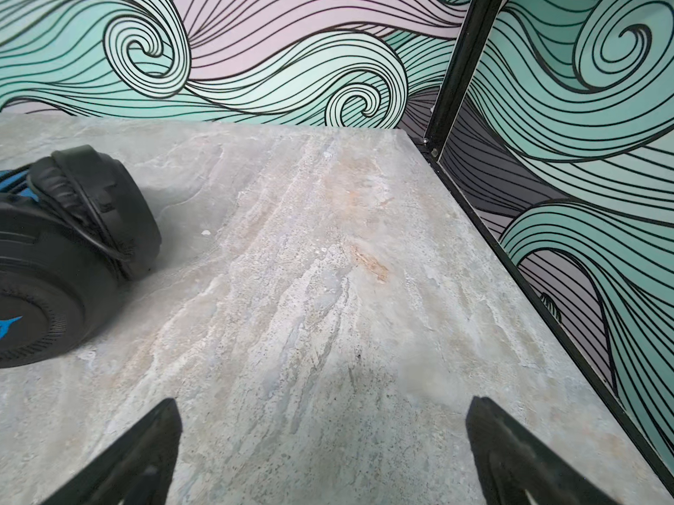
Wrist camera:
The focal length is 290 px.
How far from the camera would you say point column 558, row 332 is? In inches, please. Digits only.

13.2

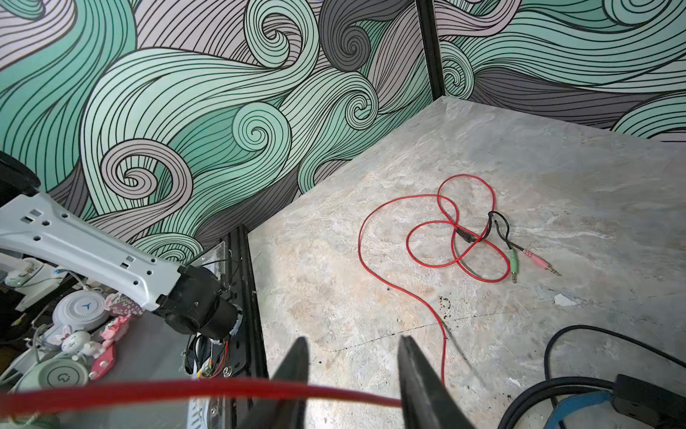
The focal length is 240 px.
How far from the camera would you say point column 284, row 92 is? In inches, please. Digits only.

24.4

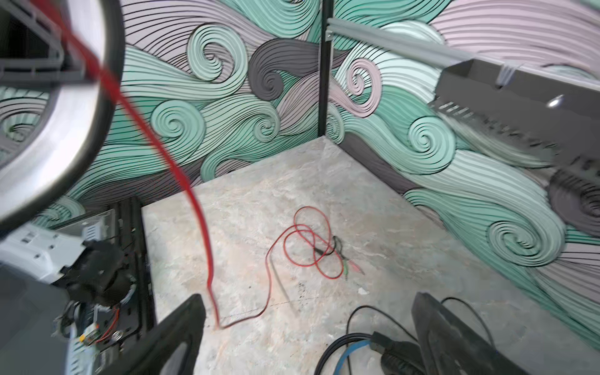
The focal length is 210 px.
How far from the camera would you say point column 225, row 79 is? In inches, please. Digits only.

25.6

